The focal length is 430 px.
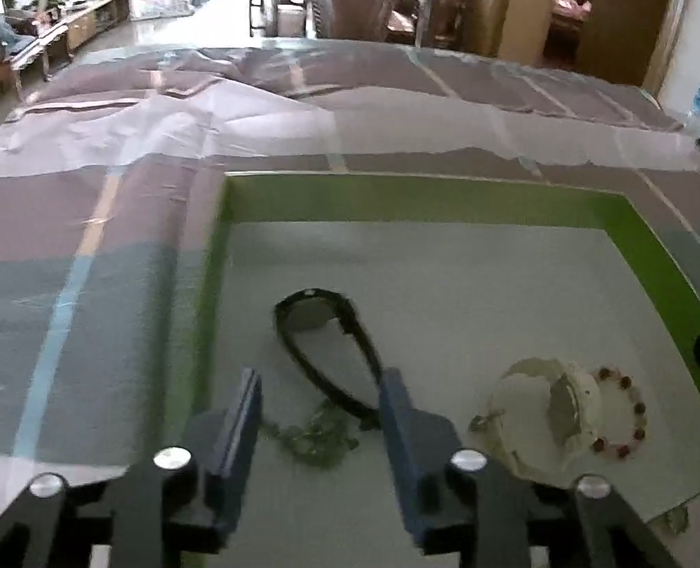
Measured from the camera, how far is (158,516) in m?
0.06

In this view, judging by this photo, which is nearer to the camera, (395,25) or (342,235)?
(342,235)

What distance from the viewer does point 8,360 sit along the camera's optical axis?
0.655 ft

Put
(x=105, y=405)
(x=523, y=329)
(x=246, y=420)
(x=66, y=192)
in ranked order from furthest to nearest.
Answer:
(x=66, y=192)
(x=523, y=329)
(x=105, y=405)
(x=246, y=420)

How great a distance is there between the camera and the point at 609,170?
0.45 m

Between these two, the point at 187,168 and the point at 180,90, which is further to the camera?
the point at 180,90

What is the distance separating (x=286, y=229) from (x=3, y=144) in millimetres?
412

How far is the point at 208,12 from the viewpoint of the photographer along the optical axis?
3.65 metres

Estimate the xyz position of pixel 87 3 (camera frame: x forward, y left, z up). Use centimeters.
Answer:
(281.5, 245.2, 267.9)

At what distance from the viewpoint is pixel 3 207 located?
0.29 meters

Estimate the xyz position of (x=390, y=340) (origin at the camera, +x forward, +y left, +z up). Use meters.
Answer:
(0.244, -0.024, -0.032)

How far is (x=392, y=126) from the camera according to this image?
421mm

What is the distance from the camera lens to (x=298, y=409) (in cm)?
20.9

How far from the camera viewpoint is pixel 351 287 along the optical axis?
268 mm

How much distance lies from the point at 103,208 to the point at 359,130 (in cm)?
25.4

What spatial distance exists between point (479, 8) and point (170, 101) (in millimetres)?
2283

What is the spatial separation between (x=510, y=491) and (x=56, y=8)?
13.478 ft

